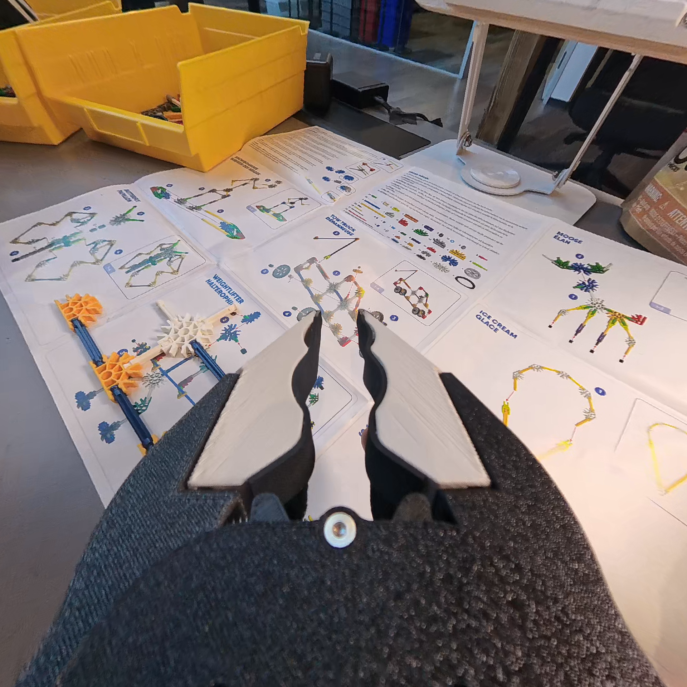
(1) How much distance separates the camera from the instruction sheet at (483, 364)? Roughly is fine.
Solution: 21 centimeters.
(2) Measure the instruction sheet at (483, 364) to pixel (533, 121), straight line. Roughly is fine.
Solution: 336 centimeters.
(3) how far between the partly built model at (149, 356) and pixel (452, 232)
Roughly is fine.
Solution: 30 centimeters.
